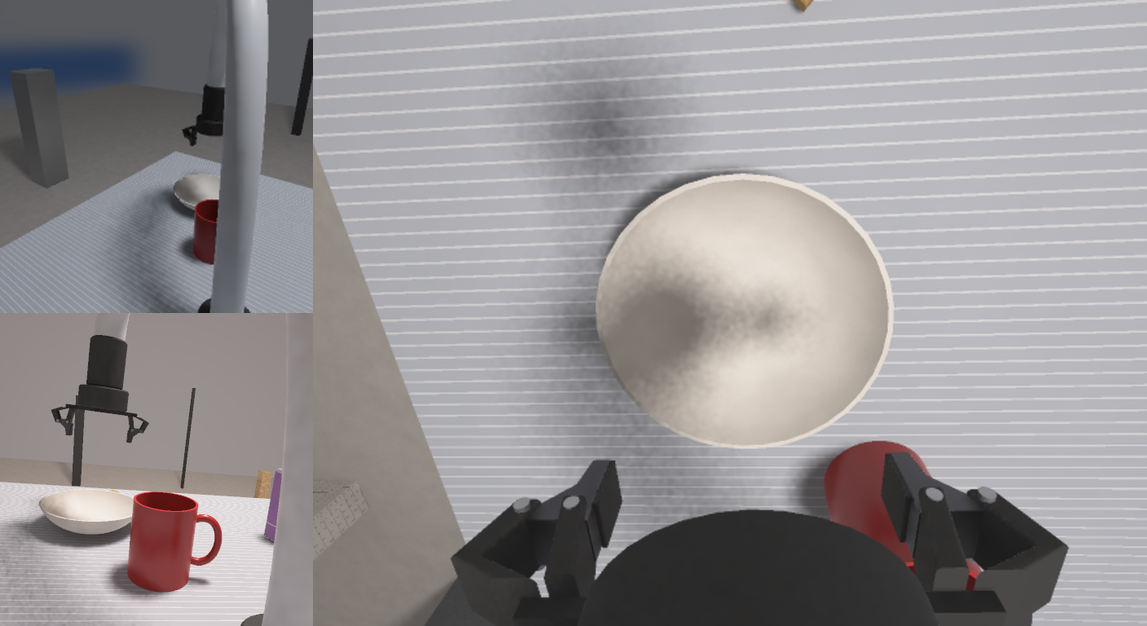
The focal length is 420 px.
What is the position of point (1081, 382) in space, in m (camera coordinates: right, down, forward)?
(0.253, 0.050, 0.303)

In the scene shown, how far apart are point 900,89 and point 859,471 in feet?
0.831

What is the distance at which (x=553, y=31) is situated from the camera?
0.785ft

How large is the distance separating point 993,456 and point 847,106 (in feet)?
0.930

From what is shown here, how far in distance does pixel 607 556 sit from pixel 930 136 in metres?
0.432

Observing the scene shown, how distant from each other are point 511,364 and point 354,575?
6.611 feet

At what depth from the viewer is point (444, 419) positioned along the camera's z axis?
13.60 inches

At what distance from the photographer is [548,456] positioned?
1.162 ft

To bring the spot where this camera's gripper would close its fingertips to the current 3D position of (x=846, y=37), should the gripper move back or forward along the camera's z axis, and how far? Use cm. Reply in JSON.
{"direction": "forward", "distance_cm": 8.5}

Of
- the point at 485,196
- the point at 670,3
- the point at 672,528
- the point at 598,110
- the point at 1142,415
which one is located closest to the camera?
the point at 672,528

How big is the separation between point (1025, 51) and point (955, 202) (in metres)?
0.084

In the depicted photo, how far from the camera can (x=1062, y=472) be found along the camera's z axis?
33.3cm

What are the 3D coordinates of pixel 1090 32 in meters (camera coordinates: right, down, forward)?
(0.194, -0.151, 0.226)

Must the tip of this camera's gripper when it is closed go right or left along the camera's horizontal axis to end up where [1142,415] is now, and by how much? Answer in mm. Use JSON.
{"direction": "right", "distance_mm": 297}

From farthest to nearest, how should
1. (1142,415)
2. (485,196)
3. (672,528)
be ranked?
(1142,415) > (485,196) > (672,528)

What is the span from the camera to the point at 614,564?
8.8 centimetres

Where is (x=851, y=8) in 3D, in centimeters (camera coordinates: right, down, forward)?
(6.6, -16.5, 22.8)

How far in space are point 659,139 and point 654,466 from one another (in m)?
0.254

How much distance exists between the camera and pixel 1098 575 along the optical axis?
37.2 cm

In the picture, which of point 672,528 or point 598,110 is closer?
point 672,528

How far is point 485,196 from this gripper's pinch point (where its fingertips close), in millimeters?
249

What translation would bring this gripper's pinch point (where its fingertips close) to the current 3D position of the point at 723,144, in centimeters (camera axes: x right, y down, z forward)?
(-1.1, -16.1, 10.8)

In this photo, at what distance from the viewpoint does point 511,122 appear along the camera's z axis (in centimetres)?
25.9

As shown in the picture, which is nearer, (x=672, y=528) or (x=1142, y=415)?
(x=672, y=528)

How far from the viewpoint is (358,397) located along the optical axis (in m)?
1.277

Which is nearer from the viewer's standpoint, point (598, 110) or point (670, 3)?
point (670, 3)

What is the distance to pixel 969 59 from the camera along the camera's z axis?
23.4 cm
